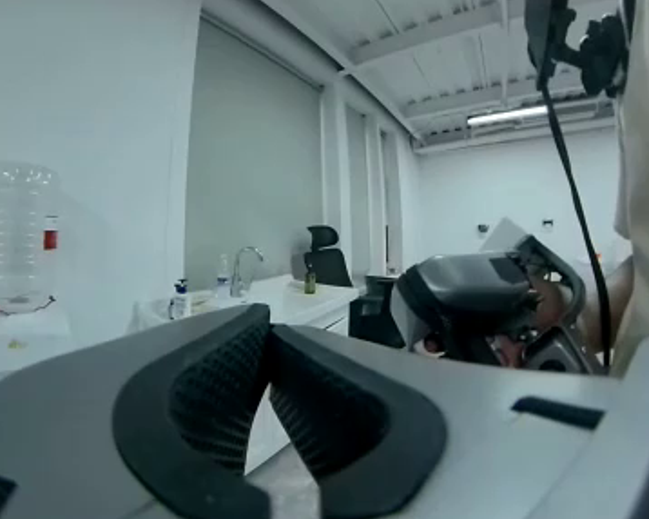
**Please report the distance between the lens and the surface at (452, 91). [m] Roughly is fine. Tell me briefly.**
Roughly 3.3 metres from the viewpoint.

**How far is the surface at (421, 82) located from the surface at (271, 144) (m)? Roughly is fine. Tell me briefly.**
~2.4 metres

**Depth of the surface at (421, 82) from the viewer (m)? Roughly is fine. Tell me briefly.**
Approximately 3.0 metres.

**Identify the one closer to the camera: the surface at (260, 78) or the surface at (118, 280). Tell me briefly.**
Looks like the surface at (118, 280).

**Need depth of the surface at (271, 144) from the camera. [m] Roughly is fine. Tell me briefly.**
The depth is 1.9 metres.

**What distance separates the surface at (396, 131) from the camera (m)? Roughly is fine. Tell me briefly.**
Roughly 4.0 metres from the viewpoint.

